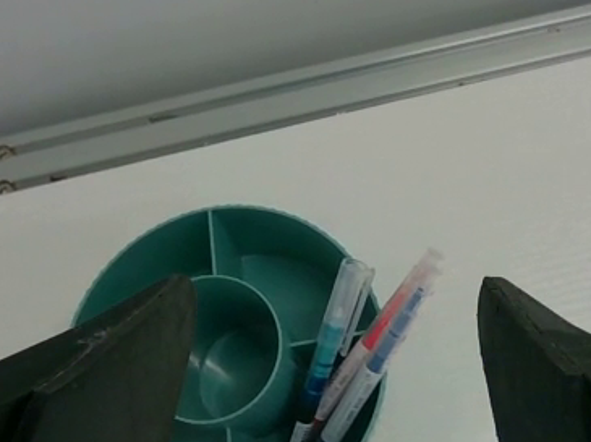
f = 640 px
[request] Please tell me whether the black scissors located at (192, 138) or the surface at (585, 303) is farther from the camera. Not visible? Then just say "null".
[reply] null
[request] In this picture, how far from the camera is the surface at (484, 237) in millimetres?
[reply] 386 mm
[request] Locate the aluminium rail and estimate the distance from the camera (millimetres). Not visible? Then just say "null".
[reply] (402, 72), 463 mm
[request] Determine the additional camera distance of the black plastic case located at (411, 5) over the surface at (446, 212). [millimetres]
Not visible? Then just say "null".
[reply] null
